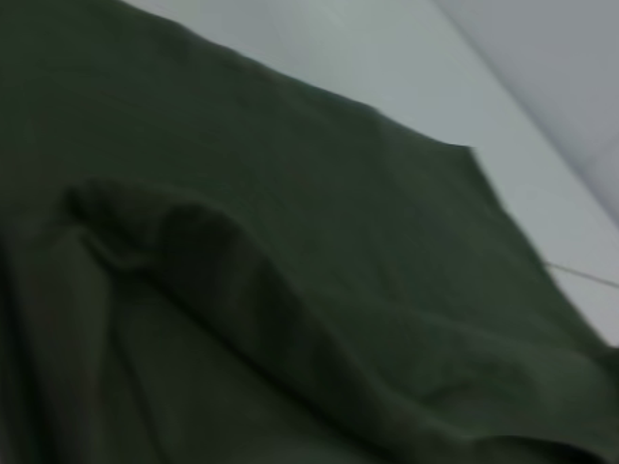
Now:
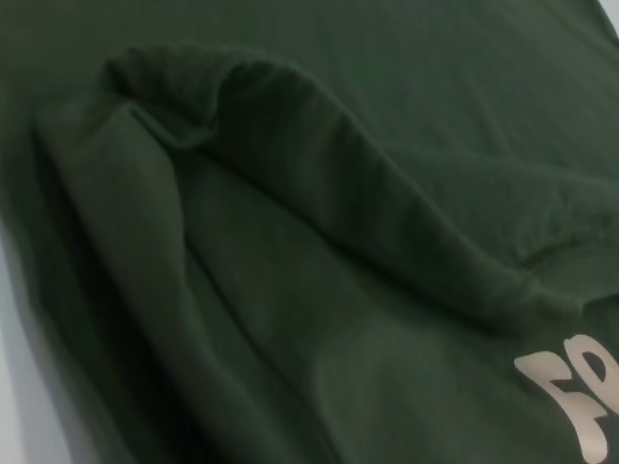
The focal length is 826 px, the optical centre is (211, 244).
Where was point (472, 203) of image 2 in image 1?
[376, 342]
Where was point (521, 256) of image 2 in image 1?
[419, 393]
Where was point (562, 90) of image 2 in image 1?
[456, 252]
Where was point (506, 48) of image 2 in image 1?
[407, 211]
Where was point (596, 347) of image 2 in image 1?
out of view
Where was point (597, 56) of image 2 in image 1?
[487, 225]
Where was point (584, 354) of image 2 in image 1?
out of view
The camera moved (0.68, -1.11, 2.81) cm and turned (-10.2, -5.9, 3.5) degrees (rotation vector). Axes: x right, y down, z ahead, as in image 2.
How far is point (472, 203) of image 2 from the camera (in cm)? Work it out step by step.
Same point in image 1: (376, 342)
Lens distortion: small
With the camera's turn undone = (376, 342) rotated by (10.2, 5.9, -3.5) degrees = (467, 182)
Shift in y = 182 - 203 = -21 px
Pixels from centre = 182 - 244 = -62 px
Depth = (focal length * move down - pixels from centre * move ahead) / shift = (826 * (-1.11) - (-62) * 2.81) / (-21) = (-916.86 - (-174.22)) / (-21) = -742.64 / (-21) = 35.4 cm
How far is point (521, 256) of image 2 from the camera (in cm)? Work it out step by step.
Same point in image 1: (419, 393)
Lens distortion: small
With the camera's turn undone = (419, 393) rotated by (10.2, 5.9, -3.5) degrees = (513, 231)
Shift in y = 231 - 256 = -25 px
Pixels from centre = 231 - 244 = -13 px
Depth = (focal length * move down - pixels from centre * move ahead) / shift = (826 * (-1.11) - (-13) * 2.81) / (-25) = (-916.86 - (-36.53)) / (-25) = -880.33 / (-25) = 35.2 cm
